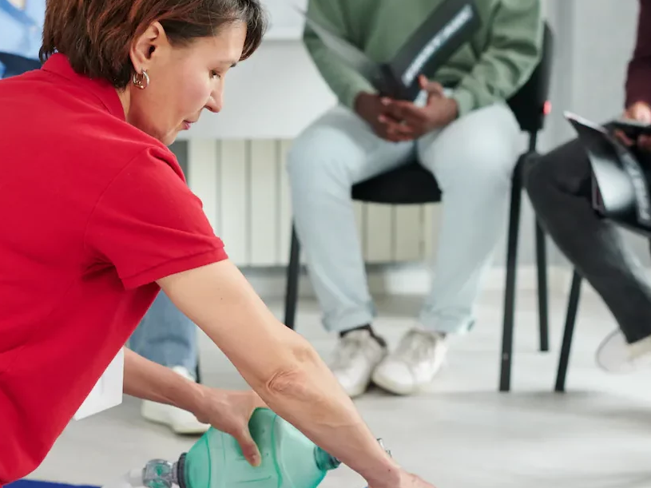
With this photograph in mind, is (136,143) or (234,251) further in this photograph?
(234,251)

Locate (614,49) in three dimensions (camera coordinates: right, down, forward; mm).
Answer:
(934, -629, 3733)

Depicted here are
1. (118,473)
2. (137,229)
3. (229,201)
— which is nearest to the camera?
(137,229)

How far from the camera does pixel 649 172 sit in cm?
231

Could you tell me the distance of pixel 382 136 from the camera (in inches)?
103

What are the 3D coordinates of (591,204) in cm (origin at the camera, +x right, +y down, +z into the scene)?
(55, -8, 237)

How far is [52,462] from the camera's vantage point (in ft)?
6.96

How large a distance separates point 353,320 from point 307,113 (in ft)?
2.73

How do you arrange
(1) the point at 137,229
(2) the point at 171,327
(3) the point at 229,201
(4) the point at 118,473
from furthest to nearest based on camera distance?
(3) the point at 229,201, (2) the point at 171,327, (4) the point at 118,473, (1) the point at 137,229

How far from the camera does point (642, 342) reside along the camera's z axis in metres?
2.38

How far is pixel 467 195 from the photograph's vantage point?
2545 millimetres

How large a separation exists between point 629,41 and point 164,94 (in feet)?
9.55

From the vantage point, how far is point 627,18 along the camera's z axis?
3720 millimetres

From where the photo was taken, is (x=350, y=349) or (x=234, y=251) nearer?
(x=350, y=349)

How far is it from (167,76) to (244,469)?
1.67ft

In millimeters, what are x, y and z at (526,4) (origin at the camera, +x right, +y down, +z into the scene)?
(478, -568, 2743)

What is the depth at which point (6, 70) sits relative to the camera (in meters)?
2.55

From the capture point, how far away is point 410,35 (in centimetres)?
256

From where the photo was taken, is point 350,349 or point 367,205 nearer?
point 350,349

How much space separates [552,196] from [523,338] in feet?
2.72

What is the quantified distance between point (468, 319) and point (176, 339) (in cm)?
67

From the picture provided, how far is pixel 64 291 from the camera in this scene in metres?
1.01

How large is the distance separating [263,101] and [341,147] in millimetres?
662
